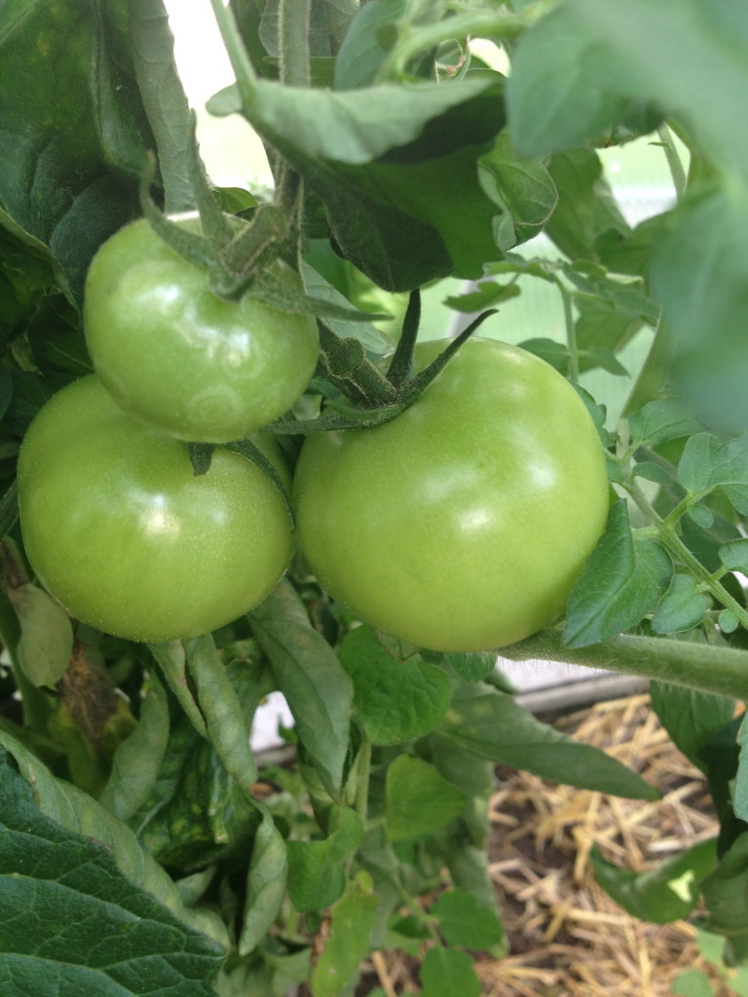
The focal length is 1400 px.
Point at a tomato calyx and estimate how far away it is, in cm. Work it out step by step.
Position in the image: (242, 245)
Edges: (141, 175), (369, 321)
Apparent span = √((369 − 141)² + (321 − 175)²) = 271 px
Physical span ≈ 5.4 cm
Distance from the camera = focal length × physical span / apparent span = 1400 × 5.4 / 271 = 27.9 cm
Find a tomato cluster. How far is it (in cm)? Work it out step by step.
Position in the image: (361, 497)
Edges: (30, 428), (600, 525)
Apparent span = √((600 − 30)² + (525 − 428)²) = 578 px
Physical span ≈ 13.9 cm
Distance from the camera = focal length × physical span / apparent span = 1400 × 13.9 / 578 = 33.7 cm
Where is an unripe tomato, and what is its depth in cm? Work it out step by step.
Position in the image: (459, 502)
Edges: (333, 595), (584, 410)
Apparent span = √((584 − 333)² + (595 − 410)²) = 312 px
Physical span ≈ 7.5 cm
Distance from the camera = focal length × physical span / apparent span = 1400 × 7.5 / 312 = 33.7 cm
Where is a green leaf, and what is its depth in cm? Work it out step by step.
Position in the image: (393, 170)
Edges: (224, 92), (498, 248)
Apparent span = √((498 − 224)² + (248 − 92)²) = 315 px
Physical span ≈ 6.4 cm
Distance from the camera = focal length × physical span / apparent span = 1400 × 6.4 / 315 = 28.4 cm
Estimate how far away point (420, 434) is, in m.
0.33
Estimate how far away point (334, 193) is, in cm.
29.5
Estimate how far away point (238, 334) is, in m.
0.28
